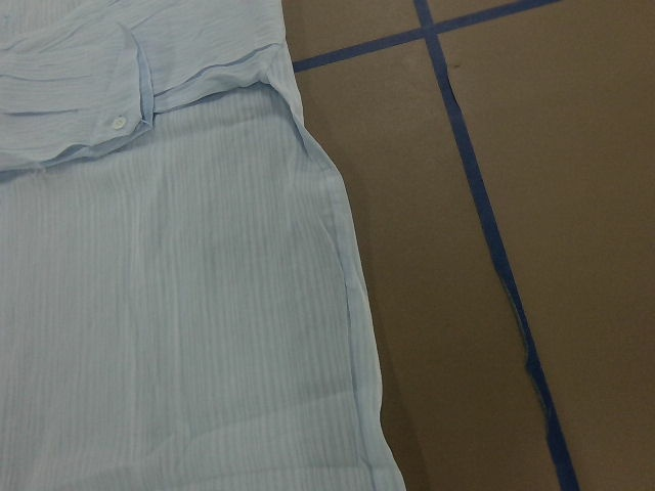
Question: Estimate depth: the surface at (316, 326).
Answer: approximately 31.1 cm

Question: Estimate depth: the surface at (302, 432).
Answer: approximately 29.3 cm

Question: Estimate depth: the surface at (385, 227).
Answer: approximately 32.5 cm

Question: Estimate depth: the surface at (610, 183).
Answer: approximately 30.8 cm

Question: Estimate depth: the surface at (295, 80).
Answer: approximately 36.6 cm

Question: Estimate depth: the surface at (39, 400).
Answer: approximately 32.5 cm

